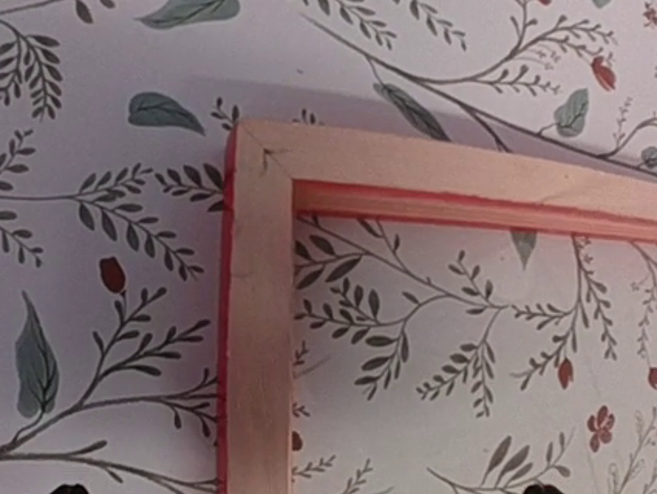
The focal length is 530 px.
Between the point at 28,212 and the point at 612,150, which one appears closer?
the point at 28,212

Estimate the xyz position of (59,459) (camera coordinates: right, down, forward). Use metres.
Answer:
(-0.072, 0.057, 0.121)

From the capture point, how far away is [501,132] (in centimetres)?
18.0

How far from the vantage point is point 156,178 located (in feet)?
0.460

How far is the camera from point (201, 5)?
15.1 cm

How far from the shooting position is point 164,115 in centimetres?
14.3

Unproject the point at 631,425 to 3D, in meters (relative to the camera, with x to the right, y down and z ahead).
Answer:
(0.125, 0.072, 0.184)

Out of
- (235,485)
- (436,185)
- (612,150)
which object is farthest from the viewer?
(612,150)

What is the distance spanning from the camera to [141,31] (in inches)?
5.69

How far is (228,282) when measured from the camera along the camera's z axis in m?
0.127

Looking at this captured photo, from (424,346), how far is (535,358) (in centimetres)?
4.5

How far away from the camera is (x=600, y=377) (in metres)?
0.180

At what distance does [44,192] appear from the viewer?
0.426 feet

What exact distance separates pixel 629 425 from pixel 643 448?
0.016 meters

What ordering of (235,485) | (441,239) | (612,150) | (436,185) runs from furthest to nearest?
1. (612,150)
2. (441,239)
3. (436,185)
4. (235,485)

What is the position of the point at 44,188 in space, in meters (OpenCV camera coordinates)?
(-0.078, -0.016, 0.130)

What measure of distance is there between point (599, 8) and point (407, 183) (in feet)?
0.541

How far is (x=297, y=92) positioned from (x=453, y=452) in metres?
0.123

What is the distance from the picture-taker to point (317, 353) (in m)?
0.147

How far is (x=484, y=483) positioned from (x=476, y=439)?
0.017 m

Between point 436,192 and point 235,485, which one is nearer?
point 235,485

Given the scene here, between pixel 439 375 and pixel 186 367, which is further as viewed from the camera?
pixel 439 375

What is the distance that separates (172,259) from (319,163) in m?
0.047
